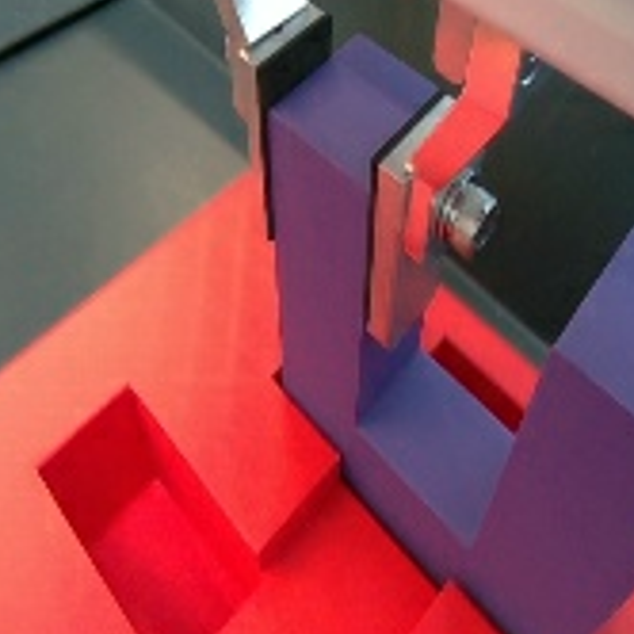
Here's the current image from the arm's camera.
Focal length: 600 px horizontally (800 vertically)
How far from the camera would you say the spot at pixel (448, 135) is, in centimeters? Roughly is fine. Answer in a sentence.
The estimated depth of the spot at pixel (448, 135) from the camera is 11 cm.
Based on this photo, what's the distance between the spot at pixel (234, 540) and the spot at pixel (120, 311), in centimeters? Roughly is fine. Answer in a sentence.
The direct distance between the spot at pixel (234, 540) and the spot at pixel (120, 311) works out to 7 cm.
the depth at the spot at pixel (376, 85), in centimeters? Roughly is fine. Answer in a sentence.
The z-distance from the camera to the spot at pixel (376, 85) is 14 cm.
Find the distance between the spot at pixel (234, 540) and the camera. I need it in centimeters. Roughly is fine. Answer in a sentence.
From the viewpoint of this photo, the spot at pixel (234, 540) is 17 cm away.
Determine the distance from the spot at pixel (460, 292) to the spot at pixel (448, 135). I need it in centimeters. Roughly is fine. Answer in a sentence.
A straight line from the spot at pixel (460, 292) to the spot at pixel (448, 135) would be 18 cm long.
Estimate depth: the spot at pixel (24, 521). I need it in centimeters. Roughly is fine. Answer in a sentence.
From where the picture was taken, the spot at pixel (24, 521) is about 17 cm away.
